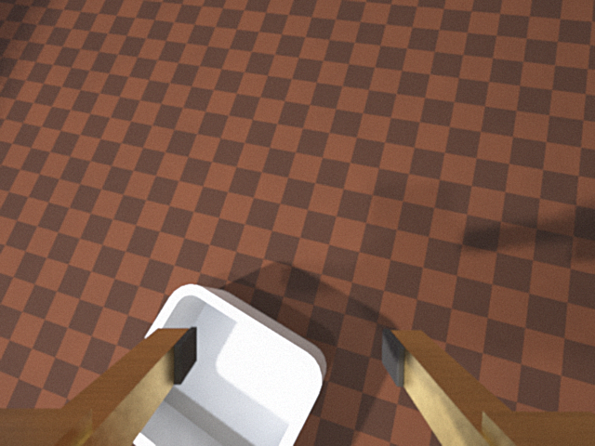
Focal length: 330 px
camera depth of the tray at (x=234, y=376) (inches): 9.3
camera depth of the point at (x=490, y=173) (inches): 10.0
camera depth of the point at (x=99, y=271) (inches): 11.0
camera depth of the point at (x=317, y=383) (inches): 7.4
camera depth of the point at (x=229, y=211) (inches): 10.9
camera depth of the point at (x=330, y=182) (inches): 10.6
